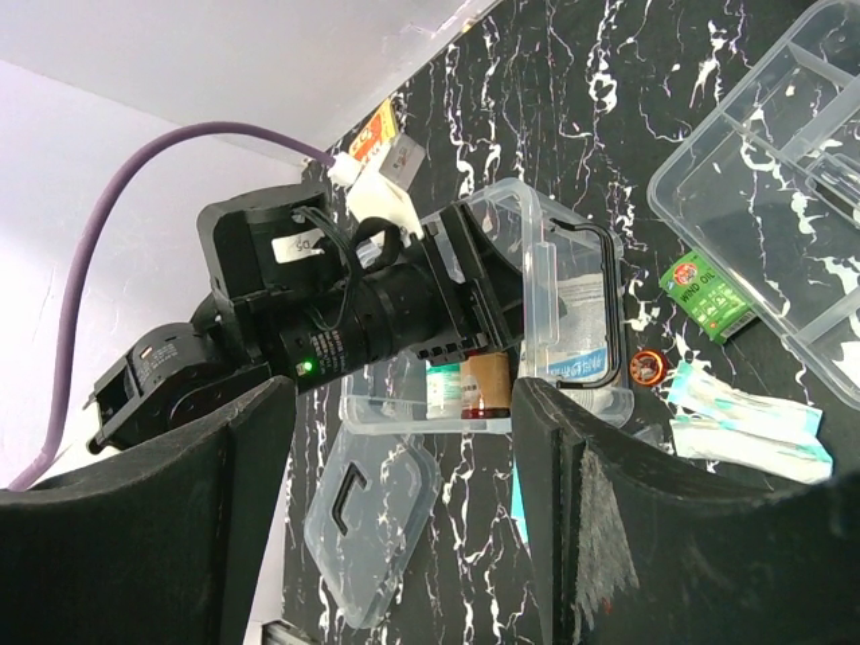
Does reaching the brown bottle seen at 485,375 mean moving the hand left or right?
right
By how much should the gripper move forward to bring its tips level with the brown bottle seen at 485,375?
172 mm
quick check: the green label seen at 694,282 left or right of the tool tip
right
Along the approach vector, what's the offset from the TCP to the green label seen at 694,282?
156 mm
